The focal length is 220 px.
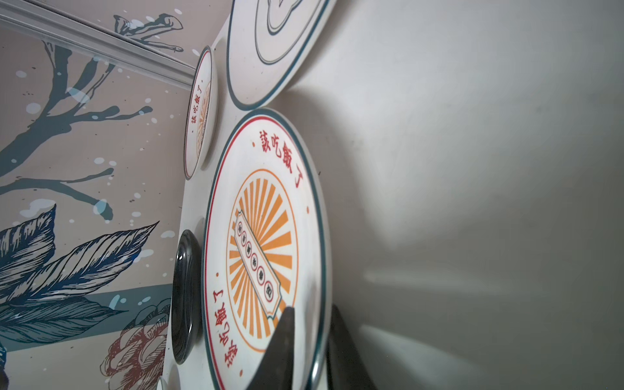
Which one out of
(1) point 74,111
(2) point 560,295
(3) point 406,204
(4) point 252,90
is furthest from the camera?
(1) point 74,111

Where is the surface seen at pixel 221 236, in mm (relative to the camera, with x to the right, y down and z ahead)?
(-83, 39, 204)

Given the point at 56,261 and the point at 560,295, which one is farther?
the point at 56,261

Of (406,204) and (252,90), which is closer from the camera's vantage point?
(406,204)

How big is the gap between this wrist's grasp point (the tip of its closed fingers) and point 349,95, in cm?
9.2

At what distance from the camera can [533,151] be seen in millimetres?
50

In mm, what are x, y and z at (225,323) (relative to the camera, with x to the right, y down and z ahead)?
(-69, 99, 176)

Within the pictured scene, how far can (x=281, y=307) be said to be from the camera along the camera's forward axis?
0.392 feet

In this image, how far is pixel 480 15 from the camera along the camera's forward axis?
6.0cm

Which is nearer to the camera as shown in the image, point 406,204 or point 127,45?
point 406,204

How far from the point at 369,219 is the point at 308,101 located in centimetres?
7.5

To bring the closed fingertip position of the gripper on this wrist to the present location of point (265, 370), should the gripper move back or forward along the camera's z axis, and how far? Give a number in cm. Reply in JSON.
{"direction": "back", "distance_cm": 3.2}

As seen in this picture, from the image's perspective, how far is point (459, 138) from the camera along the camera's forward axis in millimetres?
62

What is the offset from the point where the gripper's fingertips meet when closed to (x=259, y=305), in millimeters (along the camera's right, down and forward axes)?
(-32, 18, 46)

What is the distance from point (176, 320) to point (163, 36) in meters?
0.450

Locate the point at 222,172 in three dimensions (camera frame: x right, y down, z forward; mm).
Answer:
(-80, -16, 200)

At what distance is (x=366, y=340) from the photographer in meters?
0.082

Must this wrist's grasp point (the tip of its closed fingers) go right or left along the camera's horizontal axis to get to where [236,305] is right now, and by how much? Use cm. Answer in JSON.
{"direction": "left", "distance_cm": 5.6}

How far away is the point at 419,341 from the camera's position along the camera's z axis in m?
0.067

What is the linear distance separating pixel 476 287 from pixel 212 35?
0.467 meters

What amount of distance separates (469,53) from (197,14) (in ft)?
1.338

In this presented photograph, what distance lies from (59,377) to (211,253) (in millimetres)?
535

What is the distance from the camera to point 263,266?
5.53 inches

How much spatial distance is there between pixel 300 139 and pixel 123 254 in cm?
57.2

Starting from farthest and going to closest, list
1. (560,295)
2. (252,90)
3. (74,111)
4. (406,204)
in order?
1. (74,111)
2. (252,90)
3. (406,204)
4. (560,295)

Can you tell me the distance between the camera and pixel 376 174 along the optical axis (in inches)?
3.25

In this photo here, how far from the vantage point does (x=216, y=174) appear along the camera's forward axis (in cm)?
20.8
